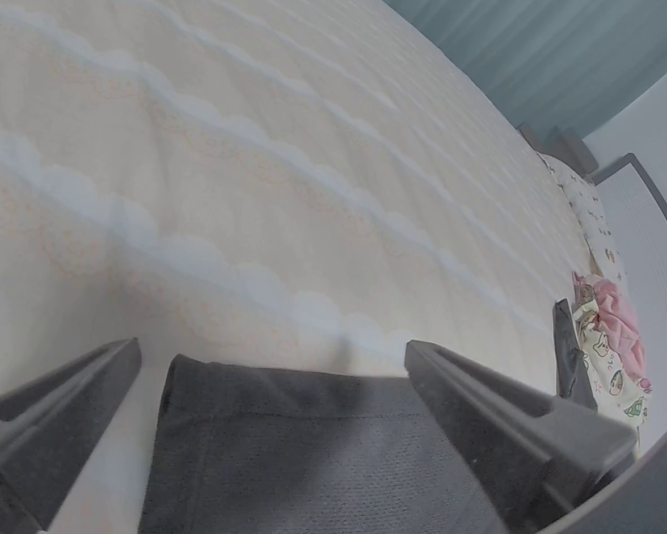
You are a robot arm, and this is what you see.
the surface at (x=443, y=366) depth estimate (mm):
88
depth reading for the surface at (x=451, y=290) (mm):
212
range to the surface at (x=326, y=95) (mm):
208
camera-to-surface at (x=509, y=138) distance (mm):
831
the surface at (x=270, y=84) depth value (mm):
169
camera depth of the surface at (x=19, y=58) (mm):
65
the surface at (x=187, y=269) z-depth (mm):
99
